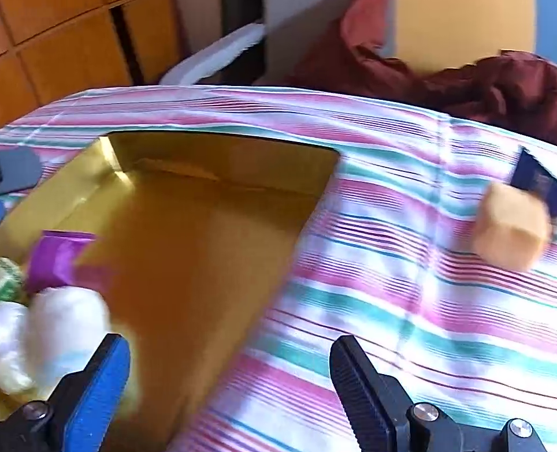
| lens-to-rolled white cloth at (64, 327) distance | 172 millimetres |
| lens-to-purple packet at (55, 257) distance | 235 millimetres |
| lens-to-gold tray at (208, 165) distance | 333 millimetres |
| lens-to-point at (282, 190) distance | 310 millimetres |
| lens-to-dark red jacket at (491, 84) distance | 492 millimetres |
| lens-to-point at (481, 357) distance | 184 millimetres |
